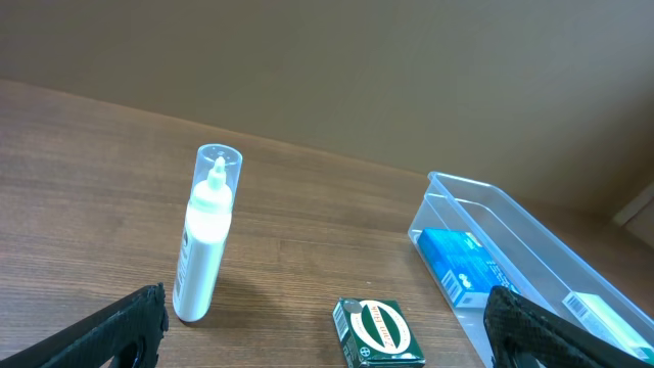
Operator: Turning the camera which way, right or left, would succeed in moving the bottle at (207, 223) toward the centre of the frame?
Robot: Left
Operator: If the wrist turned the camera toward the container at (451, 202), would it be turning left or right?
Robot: Right
